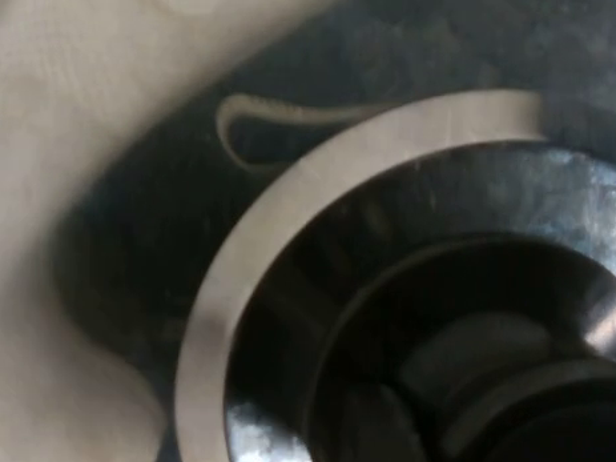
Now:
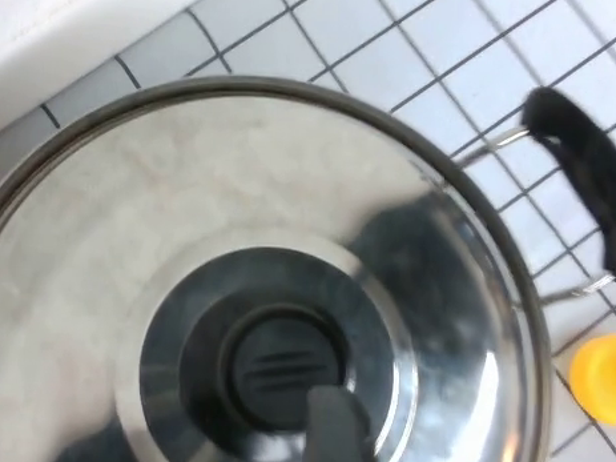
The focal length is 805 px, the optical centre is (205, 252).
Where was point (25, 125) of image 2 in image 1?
out of view
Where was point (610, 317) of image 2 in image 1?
out of view
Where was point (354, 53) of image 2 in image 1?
out of view
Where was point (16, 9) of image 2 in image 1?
out of view
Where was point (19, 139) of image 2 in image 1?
out of view
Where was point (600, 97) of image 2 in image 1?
out of view
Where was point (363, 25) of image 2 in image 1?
out of view
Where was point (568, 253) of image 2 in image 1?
out of view
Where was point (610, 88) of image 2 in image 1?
out of view
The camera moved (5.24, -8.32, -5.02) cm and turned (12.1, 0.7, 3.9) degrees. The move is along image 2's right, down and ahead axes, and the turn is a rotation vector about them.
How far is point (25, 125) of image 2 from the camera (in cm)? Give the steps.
Same point in image 1: out of view, so can't triangulate
Depth by eye ≈ 39.0 cm
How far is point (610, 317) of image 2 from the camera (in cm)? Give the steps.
Same point in image 1: out of view, so can't triangulate
Depth by eye ≈ 41.8 cm
